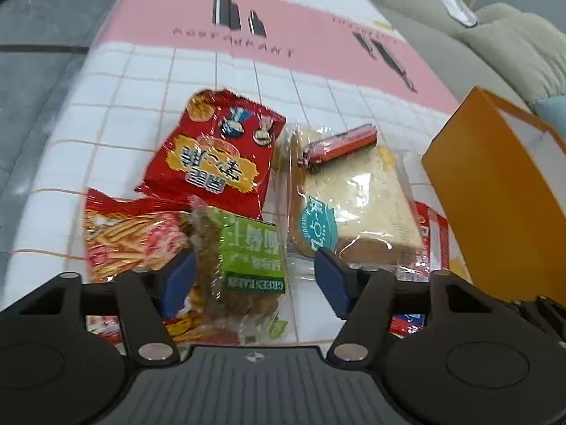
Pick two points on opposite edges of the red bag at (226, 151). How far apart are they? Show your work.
True size ≈ 7.6 cm
Opposite edges: (168, 137), (270, 163)
Apparent size = √((270 - 168)² + (163 - 137)²) = 105 px
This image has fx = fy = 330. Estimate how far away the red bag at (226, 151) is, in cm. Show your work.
Depth = focal length · true size / apparent size = 330 · 7.6 / 105 = 23.9 cm
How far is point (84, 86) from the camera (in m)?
0.277
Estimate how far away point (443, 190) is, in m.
0.306
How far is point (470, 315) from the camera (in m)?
0.063
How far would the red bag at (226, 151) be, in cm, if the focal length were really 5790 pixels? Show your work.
Depth = focal length · true size / apparent size = 5790 · 7.6 / 105 = 419.1 cm
